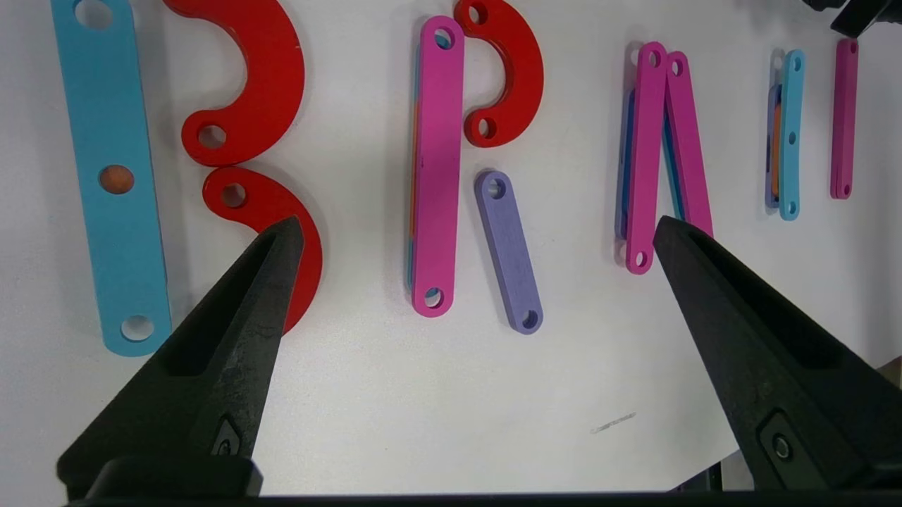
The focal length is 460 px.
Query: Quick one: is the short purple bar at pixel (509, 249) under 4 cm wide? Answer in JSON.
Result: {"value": true}
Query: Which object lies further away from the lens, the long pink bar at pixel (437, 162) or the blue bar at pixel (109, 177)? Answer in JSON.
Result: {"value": "long pink bar"}
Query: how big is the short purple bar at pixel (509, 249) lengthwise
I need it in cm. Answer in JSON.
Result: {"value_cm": 8.8}
